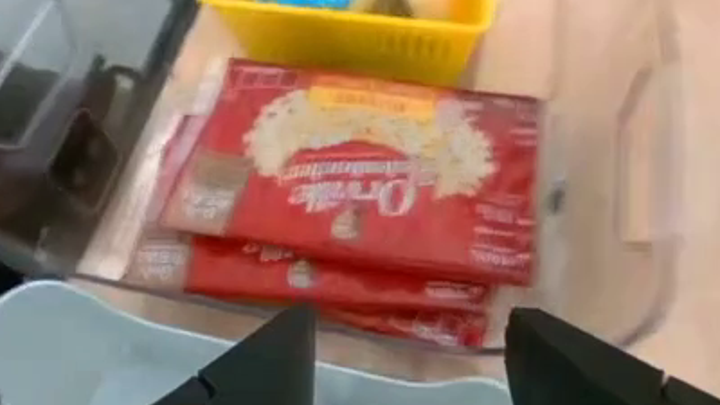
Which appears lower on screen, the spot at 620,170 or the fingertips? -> The fingertips are lower in the shot.
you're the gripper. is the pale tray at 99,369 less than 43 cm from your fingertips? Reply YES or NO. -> YES
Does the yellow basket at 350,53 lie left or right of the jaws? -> Easy: left.
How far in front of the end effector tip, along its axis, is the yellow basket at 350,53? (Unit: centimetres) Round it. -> Estimated 23 cm.
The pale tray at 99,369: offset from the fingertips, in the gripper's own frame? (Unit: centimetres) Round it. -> You'd move 12 cm left, 9 cm down and 12 cm forward.
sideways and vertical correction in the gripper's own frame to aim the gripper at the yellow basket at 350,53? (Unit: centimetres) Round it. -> Shift 1 cm left and 3 cm up.
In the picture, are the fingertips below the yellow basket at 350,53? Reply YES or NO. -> YES.
